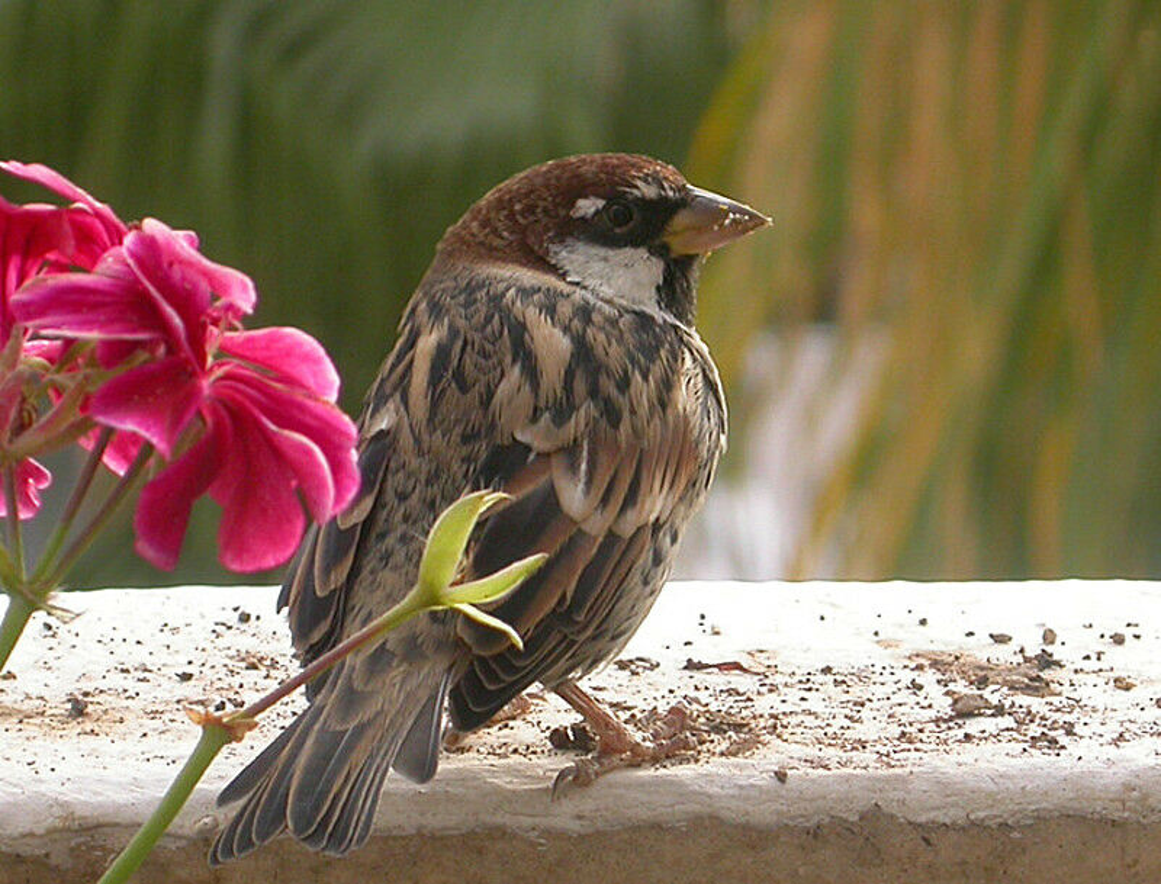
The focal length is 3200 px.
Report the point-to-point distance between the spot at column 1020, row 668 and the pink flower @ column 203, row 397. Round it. 25 centimeters
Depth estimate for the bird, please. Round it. 51 centimeters
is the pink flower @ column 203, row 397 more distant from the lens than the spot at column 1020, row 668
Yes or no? No
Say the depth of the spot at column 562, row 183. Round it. 55 centimeters
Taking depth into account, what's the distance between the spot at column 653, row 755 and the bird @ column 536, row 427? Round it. 6 centimeters
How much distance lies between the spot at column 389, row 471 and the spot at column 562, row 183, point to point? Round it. 7 centimeters
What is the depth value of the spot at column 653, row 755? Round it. 49 centimeters
